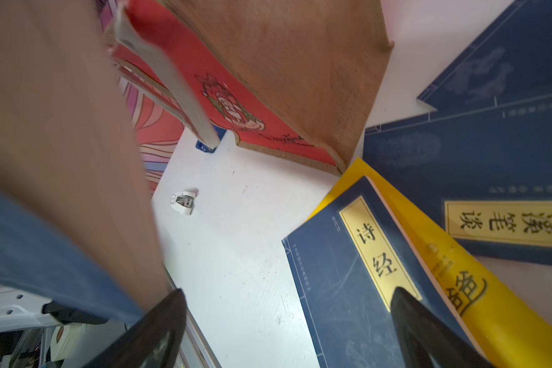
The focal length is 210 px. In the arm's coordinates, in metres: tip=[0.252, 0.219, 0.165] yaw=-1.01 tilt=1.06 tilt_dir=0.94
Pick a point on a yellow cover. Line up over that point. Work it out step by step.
Yellow cover: pixel (519, 334)
Going straight down, the gripper lands at: (370, 299)
Error right in the image ≈ 0.093 m
Error up in the image ≈ -0.018 m
Image right, in the arm's axes = (cos(yaw), sin(yaw)) = (cos(-1.01), sin(-1.01)) = (0.532, -0.847)
Image up, in the arm's axes = (-sin(yaw), cos(yaw)) = (0.847, 0.532)
Move = error right × image right + error up × image up = 0.093 × (0.532, -0.847) + (-0.018) × (0.847, 0.532) = (0.034, -0.088) m
Target = tip + move = (0.252, 0.219) + (0.034, -0.088) = (0.286, 0.131) m
Distance to move = √(0.034² + (-0.088)²) = 0.094 m
Already lined up (within 0.02 m)? 0.094 ≥ 0.02, so no
